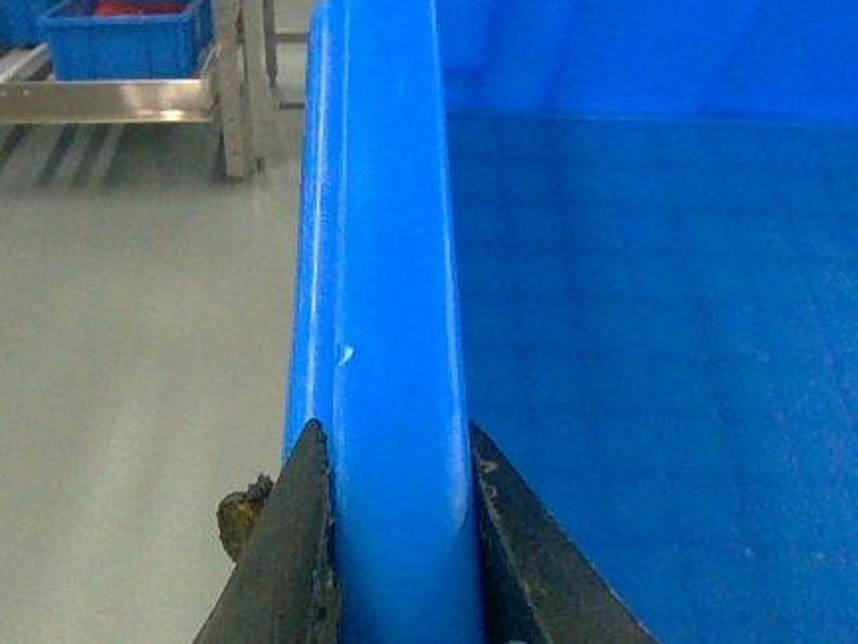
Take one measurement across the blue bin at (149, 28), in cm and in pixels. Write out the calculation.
Real size ~ 36.6 cm
Edge pixels: (44, 30), (211, 27)
Size in pixels = sqrt((211 - 44)**2 + (30 - 27)**2) = 167 px
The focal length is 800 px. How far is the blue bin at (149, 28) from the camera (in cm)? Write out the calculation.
Depth = focal length * real size / size in pixels = 800 * 36.6 / 167 = 175.3 cm
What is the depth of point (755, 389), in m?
0.266
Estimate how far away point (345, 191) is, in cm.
10.6
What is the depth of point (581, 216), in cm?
29.5
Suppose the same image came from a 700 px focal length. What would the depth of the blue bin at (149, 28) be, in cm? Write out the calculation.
Depth = focal length * real size / size in pixels = 700 * 36.6 / 167 = 153.4 cm
